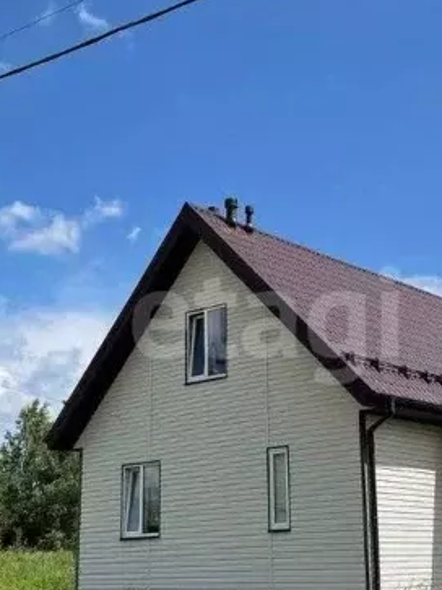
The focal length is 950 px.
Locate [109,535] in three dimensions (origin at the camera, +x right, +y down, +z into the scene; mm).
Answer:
(-2072, 4503, 17676)

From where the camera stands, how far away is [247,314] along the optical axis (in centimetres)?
1629

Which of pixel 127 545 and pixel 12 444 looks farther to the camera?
pixel 12 444

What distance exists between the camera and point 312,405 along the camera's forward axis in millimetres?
14904

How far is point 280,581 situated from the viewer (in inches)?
581

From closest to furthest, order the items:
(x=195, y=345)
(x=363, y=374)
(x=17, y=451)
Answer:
1. (x=363, y=374)
2. (x=195, y=345)
3. (x=17, y=451)

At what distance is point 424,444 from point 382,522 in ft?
6.07

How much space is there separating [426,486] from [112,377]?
6.47m

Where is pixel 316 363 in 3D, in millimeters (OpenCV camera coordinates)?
(1509, 1091, 14923)

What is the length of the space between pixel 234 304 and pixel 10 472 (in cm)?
4028

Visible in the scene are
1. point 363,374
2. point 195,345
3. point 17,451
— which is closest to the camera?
point 363,374

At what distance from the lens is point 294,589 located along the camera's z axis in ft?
47.6

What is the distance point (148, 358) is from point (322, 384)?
14.0ft

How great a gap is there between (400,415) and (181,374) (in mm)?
4423

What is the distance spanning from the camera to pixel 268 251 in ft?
56.9

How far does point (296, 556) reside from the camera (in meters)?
14.6

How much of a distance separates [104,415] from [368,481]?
248 inches

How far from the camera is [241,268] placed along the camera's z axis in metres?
15.8

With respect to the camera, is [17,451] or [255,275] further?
[17,451]

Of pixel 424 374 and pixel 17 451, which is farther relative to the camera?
pixel 17 451

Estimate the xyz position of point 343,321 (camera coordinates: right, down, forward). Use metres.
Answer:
(2.13, 0.46, 16.31)

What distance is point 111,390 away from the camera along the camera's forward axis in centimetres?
1836

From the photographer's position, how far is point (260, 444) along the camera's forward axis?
15493 millimetres
